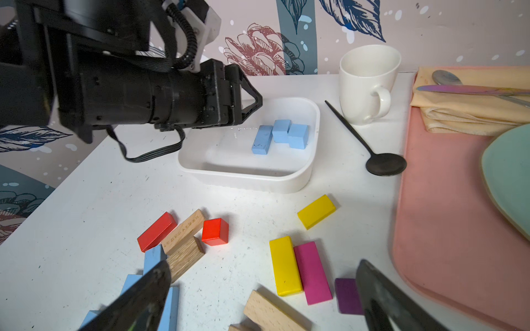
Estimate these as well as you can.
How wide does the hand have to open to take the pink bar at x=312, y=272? Just about 1.1 inches.
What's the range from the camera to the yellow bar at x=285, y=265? 8.8 inches, roughly.
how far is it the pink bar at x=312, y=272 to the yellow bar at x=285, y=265 Around 1.3 inches, point to point.
